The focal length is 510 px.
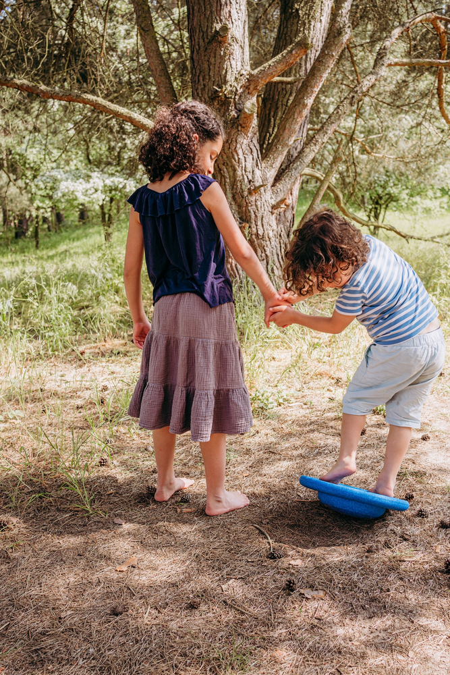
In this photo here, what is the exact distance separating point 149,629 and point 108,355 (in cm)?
296

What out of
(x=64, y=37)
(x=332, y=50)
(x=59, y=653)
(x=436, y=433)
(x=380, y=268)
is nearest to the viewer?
(x=59, y=653)

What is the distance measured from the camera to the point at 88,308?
222 inches

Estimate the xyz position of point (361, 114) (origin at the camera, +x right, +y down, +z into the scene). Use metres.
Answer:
(2.06, -3.35, 7.60)

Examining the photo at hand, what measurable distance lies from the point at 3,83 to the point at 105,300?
6.89 feet

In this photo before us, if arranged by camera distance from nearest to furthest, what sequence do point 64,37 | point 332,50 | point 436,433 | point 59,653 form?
point 59,653
point 436,433
point 332,50
point 64,37

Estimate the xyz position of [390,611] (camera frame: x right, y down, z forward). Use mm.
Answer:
(560, 930, 1713)

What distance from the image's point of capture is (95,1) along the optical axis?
16.7ft

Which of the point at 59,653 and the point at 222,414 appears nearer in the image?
the point at 59,653

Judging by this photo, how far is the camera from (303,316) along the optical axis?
2.25 meters

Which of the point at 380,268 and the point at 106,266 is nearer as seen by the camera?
the point at 380,268

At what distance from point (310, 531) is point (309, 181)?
10043 millimetres

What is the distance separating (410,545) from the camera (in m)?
2.04

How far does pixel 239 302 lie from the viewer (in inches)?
174

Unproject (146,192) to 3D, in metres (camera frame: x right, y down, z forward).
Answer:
(-0.32, -0.59, 2.04)

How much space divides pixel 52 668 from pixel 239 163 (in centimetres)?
363

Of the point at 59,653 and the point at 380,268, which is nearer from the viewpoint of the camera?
the point at 59,653

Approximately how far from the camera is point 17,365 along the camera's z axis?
13.0 ft

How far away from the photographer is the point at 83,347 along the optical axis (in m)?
4.68

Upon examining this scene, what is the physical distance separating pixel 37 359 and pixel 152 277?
8.40 feet

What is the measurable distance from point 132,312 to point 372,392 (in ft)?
3.73

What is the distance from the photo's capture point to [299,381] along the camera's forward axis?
3678 millimetres

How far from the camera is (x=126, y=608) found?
70.6 inches
